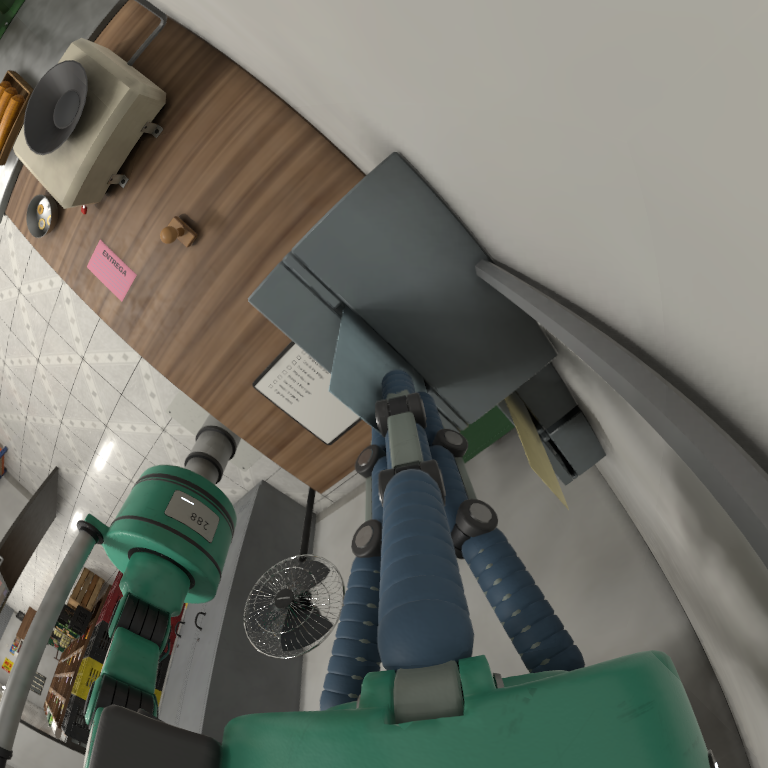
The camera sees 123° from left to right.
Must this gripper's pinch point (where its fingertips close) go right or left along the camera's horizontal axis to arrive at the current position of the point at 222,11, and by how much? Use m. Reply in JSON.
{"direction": "left", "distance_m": 0.115}

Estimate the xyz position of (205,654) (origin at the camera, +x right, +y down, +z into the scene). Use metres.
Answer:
(-0.779, 1.180, 1.116)

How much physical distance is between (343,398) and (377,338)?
4.21 inches

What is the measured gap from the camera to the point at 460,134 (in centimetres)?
8.5

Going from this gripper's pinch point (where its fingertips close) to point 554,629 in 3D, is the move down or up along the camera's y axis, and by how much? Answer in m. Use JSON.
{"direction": "down", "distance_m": 0.056}

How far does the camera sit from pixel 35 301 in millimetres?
1386

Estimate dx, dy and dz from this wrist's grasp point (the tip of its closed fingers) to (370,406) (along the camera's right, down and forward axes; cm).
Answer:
(-1.5, -0.3, -2.2)

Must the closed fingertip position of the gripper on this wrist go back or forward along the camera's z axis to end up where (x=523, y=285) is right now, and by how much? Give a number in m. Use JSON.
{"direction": "back", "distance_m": 0.025}

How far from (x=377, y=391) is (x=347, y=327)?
0.050 metres

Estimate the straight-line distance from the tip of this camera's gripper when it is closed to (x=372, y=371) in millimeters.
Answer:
27

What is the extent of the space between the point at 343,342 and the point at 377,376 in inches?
0.99

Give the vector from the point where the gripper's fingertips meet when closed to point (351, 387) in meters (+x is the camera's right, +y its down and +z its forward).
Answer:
(-0.023, -0.011, -0.024)

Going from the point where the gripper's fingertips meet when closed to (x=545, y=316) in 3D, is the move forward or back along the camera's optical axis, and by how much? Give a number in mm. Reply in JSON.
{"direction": "back", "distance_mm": 50}

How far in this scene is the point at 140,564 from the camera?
0.639m

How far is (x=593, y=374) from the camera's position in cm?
17.8

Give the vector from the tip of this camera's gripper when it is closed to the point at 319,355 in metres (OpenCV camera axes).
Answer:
(-0.052, -0.032, 0.059)

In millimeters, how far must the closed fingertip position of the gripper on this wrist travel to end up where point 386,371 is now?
36

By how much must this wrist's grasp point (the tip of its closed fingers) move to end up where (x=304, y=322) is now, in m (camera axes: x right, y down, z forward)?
(-0.060, -0.052, 0.048)

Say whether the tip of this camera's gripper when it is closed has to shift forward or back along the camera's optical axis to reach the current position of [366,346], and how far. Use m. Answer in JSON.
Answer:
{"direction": "forward", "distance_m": 0.031}

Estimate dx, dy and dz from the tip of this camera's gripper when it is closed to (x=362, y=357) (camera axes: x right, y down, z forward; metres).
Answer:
(-0.021, -0.027, 0.013)
